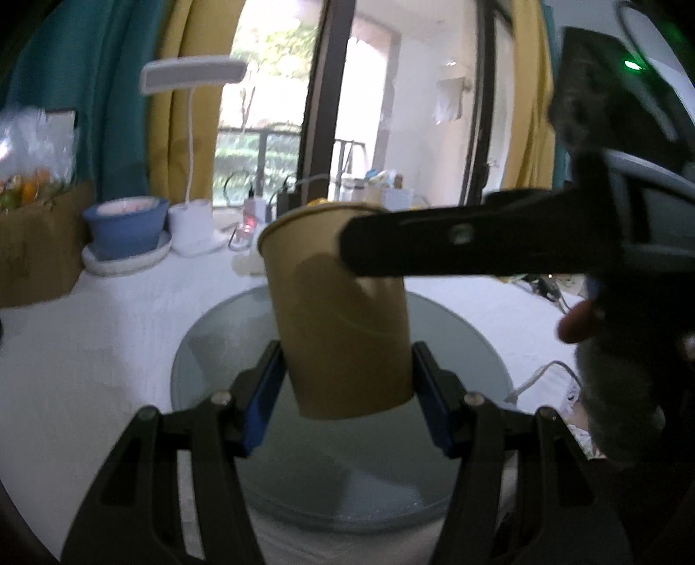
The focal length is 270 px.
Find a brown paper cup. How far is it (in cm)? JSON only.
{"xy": [343, 330], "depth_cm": 9.0}
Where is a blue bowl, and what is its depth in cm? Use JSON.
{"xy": [124, 226], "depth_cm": 27.7}
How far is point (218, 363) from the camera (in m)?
0.194
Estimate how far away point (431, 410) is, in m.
0.083
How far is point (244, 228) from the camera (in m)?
0.479
